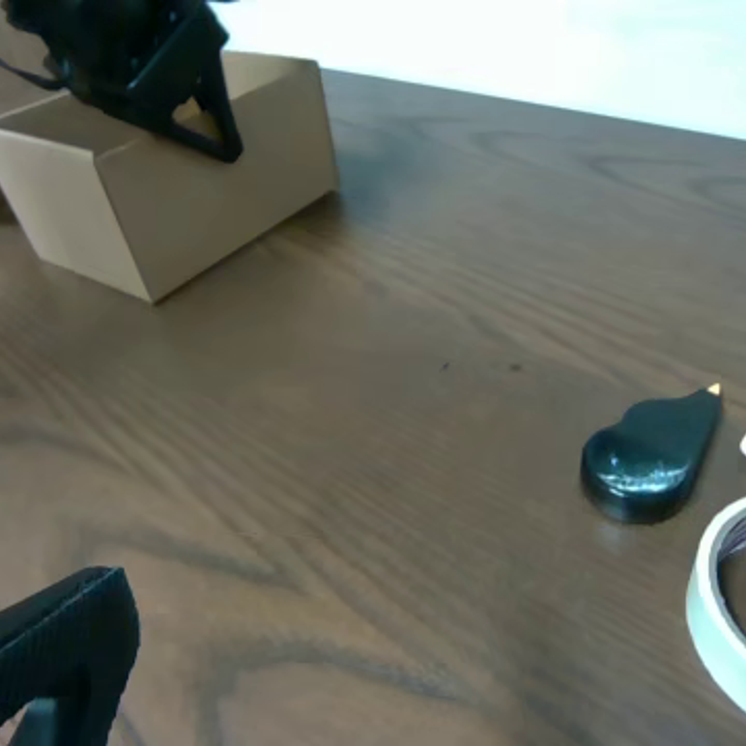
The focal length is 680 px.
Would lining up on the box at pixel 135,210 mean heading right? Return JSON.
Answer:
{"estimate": false}
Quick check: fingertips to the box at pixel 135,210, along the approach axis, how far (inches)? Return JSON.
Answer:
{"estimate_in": 13.0}
